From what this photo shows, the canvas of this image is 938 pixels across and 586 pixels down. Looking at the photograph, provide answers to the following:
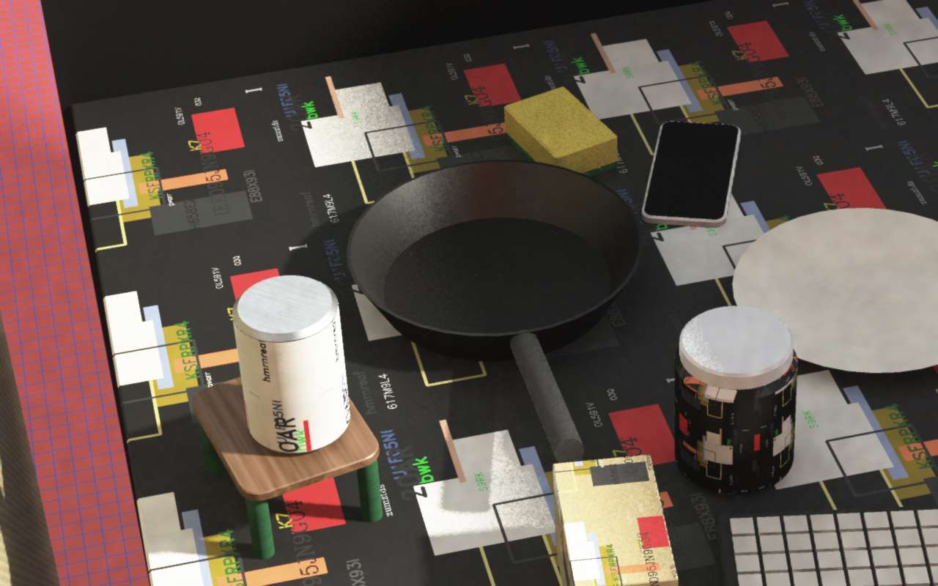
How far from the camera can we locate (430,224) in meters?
2.004

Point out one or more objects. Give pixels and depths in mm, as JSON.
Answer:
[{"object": "plate", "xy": [849, 287], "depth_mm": 1916}, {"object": "jar", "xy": [735, 400], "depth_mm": 1671}]

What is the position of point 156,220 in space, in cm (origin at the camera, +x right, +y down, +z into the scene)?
(-27.0, -6.3, 204.8)

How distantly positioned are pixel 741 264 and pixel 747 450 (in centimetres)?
26.5

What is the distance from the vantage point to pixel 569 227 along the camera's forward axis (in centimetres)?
199.7

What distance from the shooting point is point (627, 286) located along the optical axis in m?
1.939

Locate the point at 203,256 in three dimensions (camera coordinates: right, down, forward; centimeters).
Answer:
(-22.4, -3.1, 200.2)

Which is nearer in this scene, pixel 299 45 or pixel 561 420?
pixel 561 420

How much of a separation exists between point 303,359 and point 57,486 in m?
1.468

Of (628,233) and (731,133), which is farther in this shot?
(731,133)

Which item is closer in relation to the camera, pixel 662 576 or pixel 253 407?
pixel 662 576

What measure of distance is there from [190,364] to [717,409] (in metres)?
0.449

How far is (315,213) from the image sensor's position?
2043 millimetres

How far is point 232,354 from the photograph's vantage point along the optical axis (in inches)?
74.62

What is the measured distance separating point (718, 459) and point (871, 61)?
615 mm

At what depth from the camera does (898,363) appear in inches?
71.67

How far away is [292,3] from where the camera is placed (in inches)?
86.42

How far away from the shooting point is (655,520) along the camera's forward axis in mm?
1601
